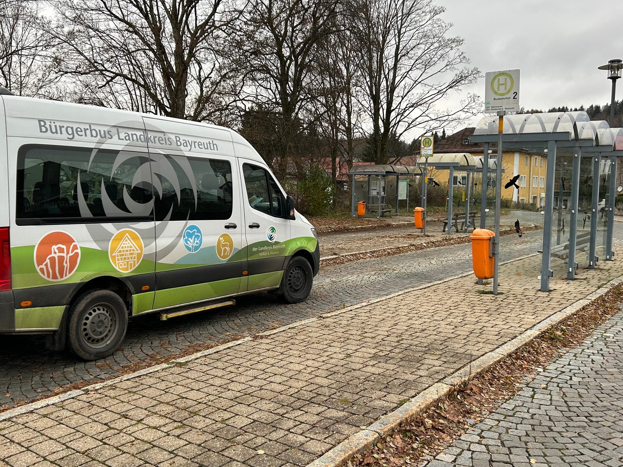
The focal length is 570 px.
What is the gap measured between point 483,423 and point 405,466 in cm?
101

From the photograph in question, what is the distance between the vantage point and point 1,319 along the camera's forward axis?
15.6ft

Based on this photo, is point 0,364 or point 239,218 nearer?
point 0,364

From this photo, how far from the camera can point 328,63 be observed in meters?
26.2

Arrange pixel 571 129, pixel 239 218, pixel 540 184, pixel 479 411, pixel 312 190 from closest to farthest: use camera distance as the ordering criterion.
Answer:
pixel 479 411 < pixel 239 218 < pixel 571 129 < pixel 540 184 < pixel 312 190

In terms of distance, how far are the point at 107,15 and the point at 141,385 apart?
1883cm

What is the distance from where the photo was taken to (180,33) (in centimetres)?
2073

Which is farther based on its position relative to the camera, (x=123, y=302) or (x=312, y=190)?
(x=312, y=190)

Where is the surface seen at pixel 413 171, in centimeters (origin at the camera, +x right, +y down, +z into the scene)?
(516, -315, 2942)

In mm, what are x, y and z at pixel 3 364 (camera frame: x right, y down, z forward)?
(-2966, 1260, 5391)

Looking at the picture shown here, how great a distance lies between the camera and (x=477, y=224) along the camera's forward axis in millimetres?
23762

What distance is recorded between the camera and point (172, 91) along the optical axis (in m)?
20.5

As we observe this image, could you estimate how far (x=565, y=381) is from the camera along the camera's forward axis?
18.0 ft

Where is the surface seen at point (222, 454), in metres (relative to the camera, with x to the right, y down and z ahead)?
(-0.56, 1.38, 3.57)

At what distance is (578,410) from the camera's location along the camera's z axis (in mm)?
4720

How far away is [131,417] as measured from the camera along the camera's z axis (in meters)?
4.11

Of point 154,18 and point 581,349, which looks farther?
point 154,18

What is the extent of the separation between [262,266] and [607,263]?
364 inches

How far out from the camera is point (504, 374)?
5.53 meters

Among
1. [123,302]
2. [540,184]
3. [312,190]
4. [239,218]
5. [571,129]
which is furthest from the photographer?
[312,190]

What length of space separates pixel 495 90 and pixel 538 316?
3.42 meters

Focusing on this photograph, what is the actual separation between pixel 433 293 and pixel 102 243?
5610 millimetres

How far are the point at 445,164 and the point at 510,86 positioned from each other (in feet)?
44.1
